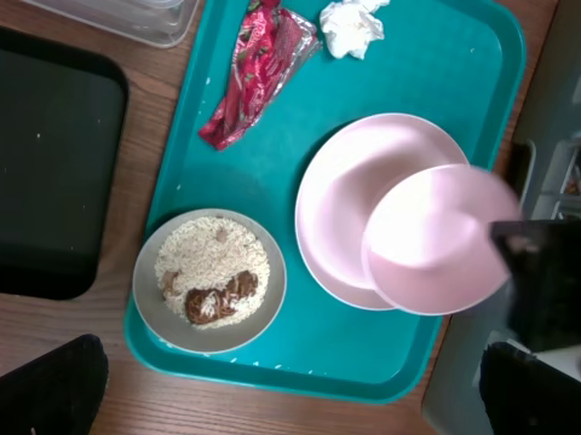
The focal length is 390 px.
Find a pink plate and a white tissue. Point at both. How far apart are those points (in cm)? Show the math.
Pink plate: at (432, 261), depth ≈ 36.0 cm
White tissue: at (351, 28), depth ≈ 32.9 cm
Offset in the image plane ≈ 21.4 cm
Depth offset = 36.0 - 32.9 = 3.1 cm
Straight-line distance = √(offset in the image plane² + depth offset²) = √(21.4² + 3.1²) = 21.6 cm
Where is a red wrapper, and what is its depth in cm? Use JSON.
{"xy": [276, 44], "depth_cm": 32.3}
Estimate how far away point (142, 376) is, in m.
0.36
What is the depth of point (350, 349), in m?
0.40
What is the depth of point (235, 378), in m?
0.36
